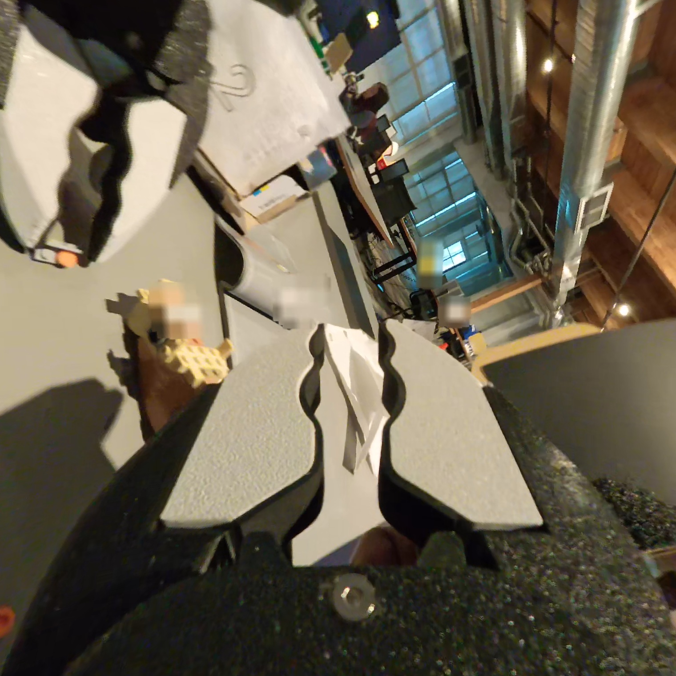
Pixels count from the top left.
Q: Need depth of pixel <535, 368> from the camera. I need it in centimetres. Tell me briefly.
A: The depth is 59.5 centimetres.
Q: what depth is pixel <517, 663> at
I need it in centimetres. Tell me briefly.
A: 4.2 centimetres, roughly.
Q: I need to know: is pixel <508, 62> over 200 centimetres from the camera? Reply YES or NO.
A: YES
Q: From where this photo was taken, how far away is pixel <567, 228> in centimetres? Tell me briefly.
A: I'd say 458.1 centimetres.
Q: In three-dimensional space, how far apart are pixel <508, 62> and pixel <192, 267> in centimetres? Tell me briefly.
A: I get 627.3 centimetres.
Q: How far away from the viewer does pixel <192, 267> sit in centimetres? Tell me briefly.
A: Close to 29.2 centimetres.
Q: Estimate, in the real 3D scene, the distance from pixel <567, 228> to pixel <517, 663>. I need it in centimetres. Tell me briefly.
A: Around 561.0 centimetres.
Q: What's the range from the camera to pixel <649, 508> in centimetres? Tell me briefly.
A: It's 9.9 centimetres away.
